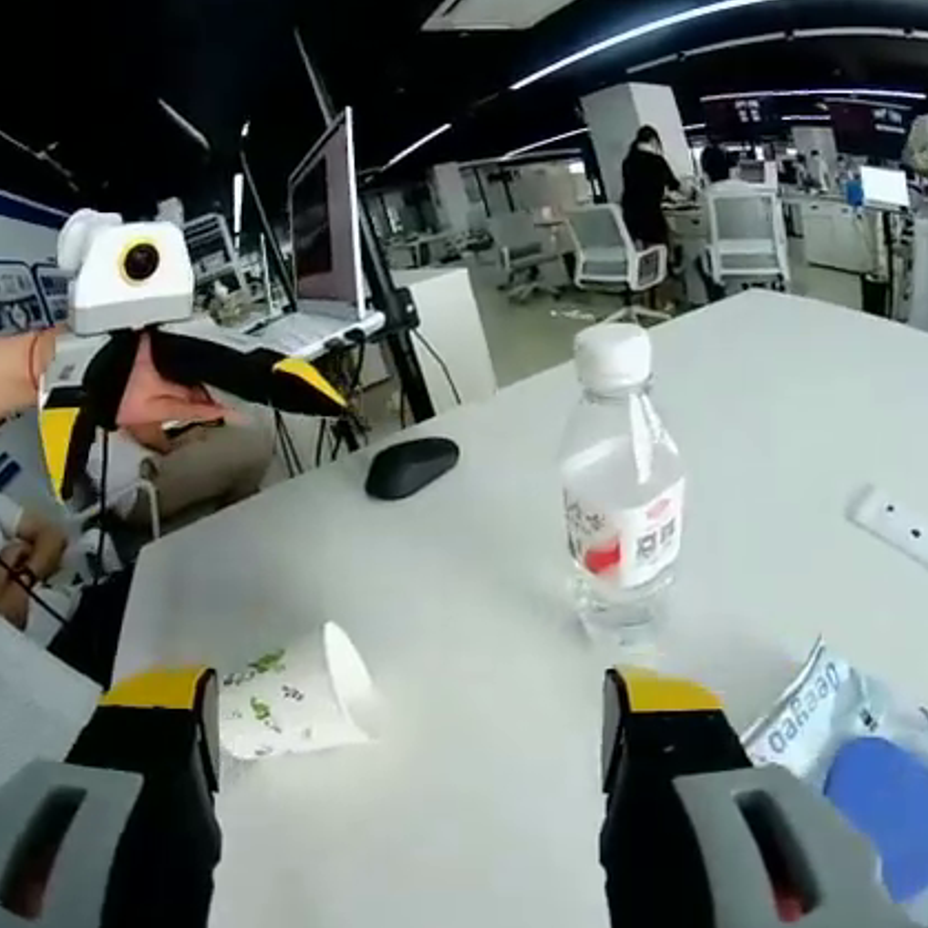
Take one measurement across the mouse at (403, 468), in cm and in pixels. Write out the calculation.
Actual size ~ 10.0 cm
Edges: (365, 488), (454, 443)
Apparent size = sqrt((454 - 365)**2 + (488 - 443)**2) = 100 px
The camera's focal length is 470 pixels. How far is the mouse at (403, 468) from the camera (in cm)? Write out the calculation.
Distance = focal length * actual size / apparent size = 470 * 10.0 / 100 = 47.0 cm
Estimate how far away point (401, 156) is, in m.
4.596
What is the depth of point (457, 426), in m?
0.547
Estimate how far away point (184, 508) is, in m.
1.304
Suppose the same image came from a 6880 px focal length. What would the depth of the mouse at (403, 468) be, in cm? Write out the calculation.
Distance = focal length * actual size / apparent size = 6880 * 10.0 / 100 = 688.0 cm
